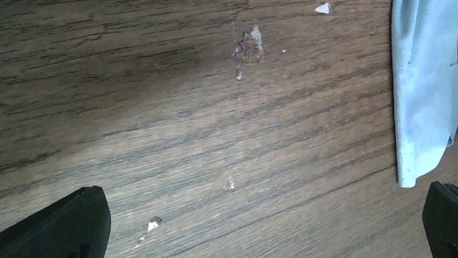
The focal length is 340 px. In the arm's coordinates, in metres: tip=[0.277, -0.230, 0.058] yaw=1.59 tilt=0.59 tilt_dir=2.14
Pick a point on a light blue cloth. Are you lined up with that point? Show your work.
Light blue cloth: pixel (434, 38)
Where the gripper would land: (204, 151)
Gap right in the picture ≈ 0.135 m
Gap up in the picture ≈ 0.042 m
Picture right, in the arm's axes = (cos(yaw), sin(yaw)) = (cos(1.59), sin(1.59)) = (-0.019, 1.000)
Picture up, in the arm's axes = (-sin(yaw), cos(yaw)) = (-1.000, -0.019)
Move = gap right · picture right + gap up · picture up = 0.135 · (-0.019, 1.000) + 0.042 · (-1.000, -0.019) = (-0.045, 0.134) m
New position = tip + move = (0.277, -0.230) + (-0.045, 0.134) = (0.232, -0.096) m
Length of the move = √((-0.045)² + 0.134²) = 0.141 m
Lined up (within 0.02 m)? 0.141 ≥ 0.02, so no
